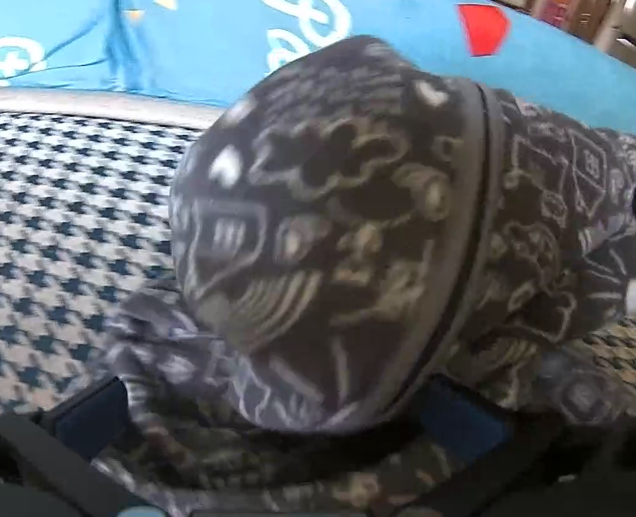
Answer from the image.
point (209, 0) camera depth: 36 centimeters
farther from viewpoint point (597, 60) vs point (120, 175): point (597, 60)
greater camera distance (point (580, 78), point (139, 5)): point (580, 78)
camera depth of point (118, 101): 38 centimeters
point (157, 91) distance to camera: 39 centimeters
